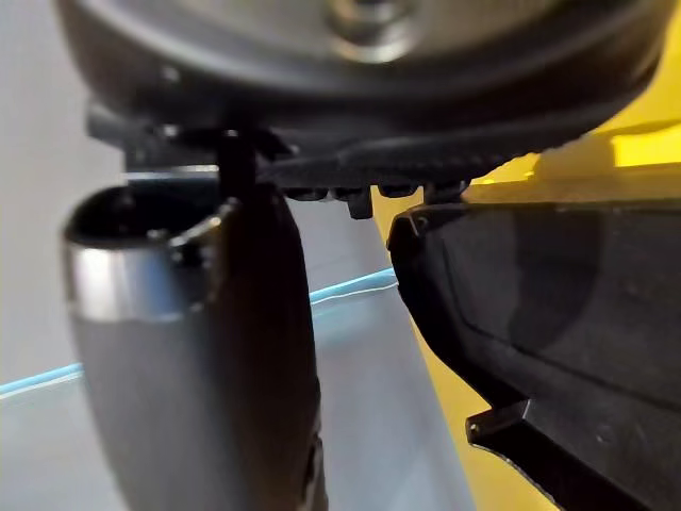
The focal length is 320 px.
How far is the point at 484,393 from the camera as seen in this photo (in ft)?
0.494

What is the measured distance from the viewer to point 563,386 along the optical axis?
4.53 inches

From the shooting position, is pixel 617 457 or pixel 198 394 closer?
pixel 198 394

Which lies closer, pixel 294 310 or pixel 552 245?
pixel 294 310

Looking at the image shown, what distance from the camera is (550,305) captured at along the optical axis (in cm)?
11.3

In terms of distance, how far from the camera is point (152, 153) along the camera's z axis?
5.7 centimetres

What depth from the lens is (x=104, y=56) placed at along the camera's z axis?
1.91 inches

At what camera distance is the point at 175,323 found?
0.049 meters

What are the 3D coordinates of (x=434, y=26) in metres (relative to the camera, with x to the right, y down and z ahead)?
(0.013, -0.035, 0.046)

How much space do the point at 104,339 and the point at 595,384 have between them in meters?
0.135

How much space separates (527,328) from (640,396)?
3.8cm

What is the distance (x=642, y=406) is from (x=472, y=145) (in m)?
0.096

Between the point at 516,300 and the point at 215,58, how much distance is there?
0.124 meters

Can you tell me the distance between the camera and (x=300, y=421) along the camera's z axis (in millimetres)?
74

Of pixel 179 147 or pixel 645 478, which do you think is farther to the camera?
pixel 645 478

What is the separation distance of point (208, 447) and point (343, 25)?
0.072 meters

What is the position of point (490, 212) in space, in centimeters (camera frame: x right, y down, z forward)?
(5.7, -2.1, 12.6)

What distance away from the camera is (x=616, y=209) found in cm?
8.7

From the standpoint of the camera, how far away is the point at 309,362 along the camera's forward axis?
0.255 feet

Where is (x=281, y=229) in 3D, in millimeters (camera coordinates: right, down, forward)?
(-13, -7, 65)

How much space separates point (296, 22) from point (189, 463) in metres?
0.074
